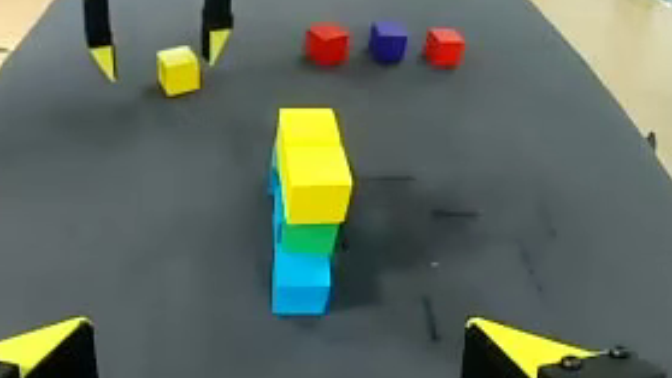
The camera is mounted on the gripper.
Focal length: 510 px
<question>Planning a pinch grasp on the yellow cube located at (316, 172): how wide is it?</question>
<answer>About 0.032 meters</answer>
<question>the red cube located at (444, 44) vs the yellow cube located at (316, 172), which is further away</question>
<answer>The red cube</answer>
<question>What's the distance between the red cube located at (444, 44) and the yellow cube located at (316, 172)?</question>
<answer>About 0.320 meters</answer>
